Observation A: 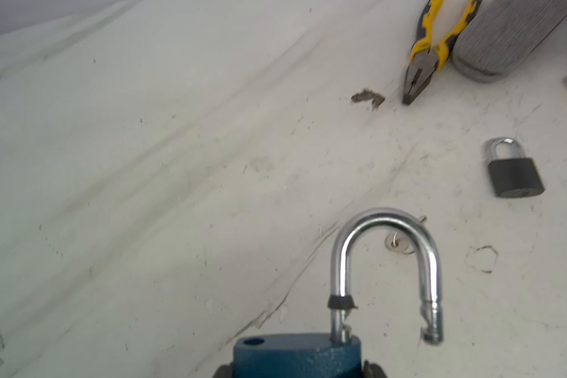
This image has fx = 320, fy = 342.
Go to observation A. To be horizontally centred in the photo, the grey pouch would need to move left.
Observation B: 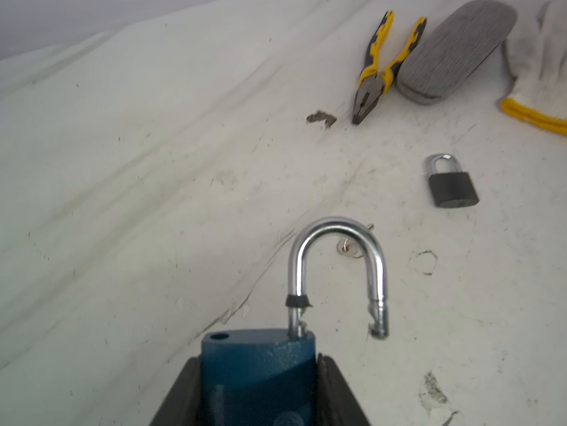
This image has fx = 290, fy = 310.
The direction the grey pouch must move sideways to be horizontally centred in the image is left.
